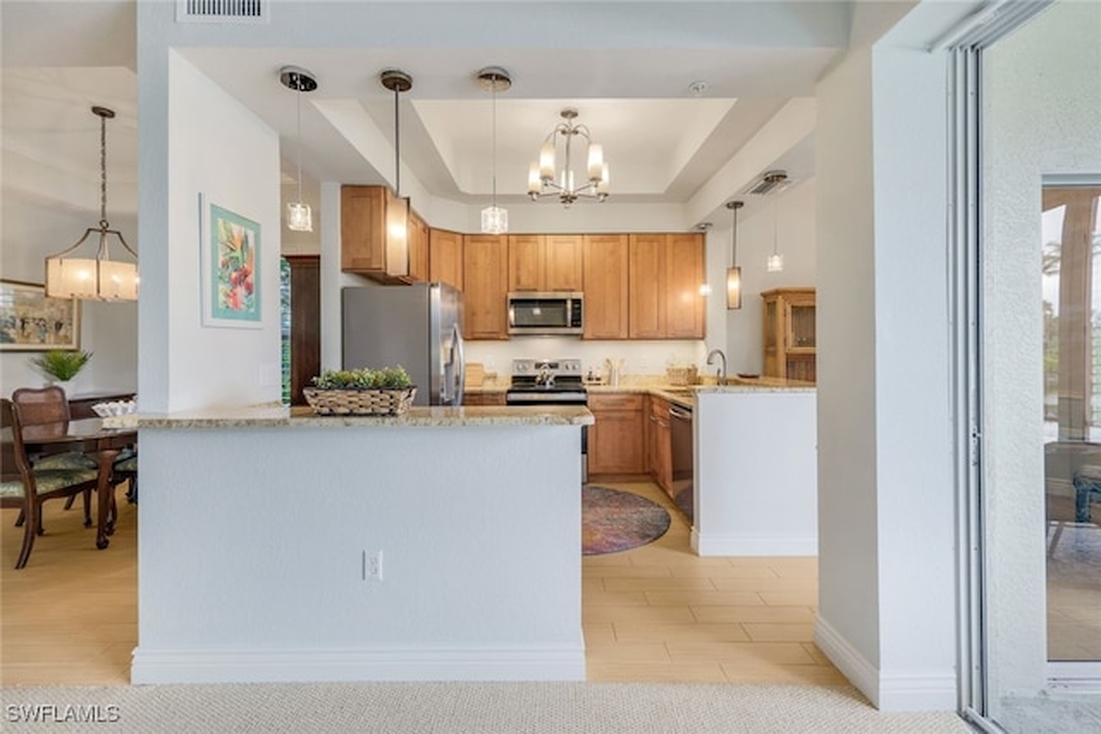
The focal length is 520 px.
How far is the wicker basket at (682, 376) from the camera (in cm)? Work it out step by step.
Edge pixels: (666, 376), (699, 375)
Real size ≈ 34.5 cm
Size in pixels = √((699 - 666)² + (376 - 375)²) = 33 px
Distance from the camera = focal length · real size / size in pixels = 520 · 34.5 / 33 = 543.6 cm
